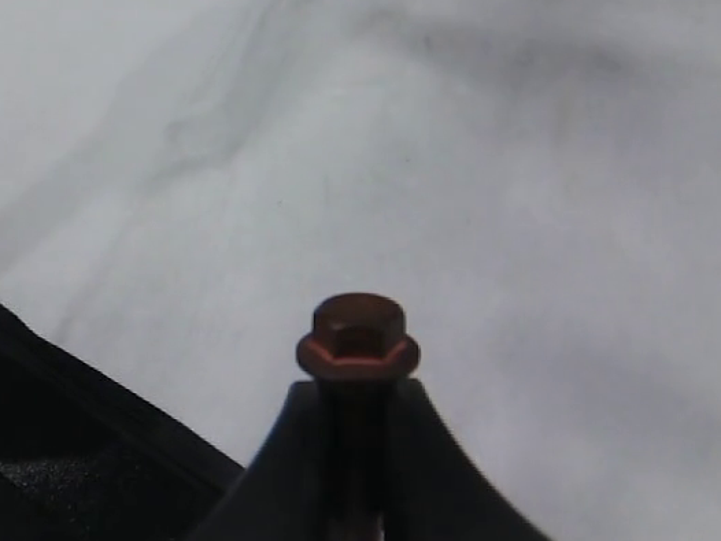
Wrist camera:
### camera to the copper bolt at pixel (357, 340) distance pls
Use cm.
9.9 centimeters

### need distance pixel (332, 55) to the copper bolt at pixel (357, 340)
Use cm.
34.9 centimeters

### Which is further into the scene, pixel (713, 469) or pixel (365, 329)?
pixel (713, 469)

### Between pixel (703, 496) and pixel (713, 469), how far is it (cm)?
1.2 centimeters

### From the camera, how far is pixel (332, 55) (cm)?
41.5 centimeters

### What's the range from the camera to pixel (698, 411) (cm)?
30.5 centimeters

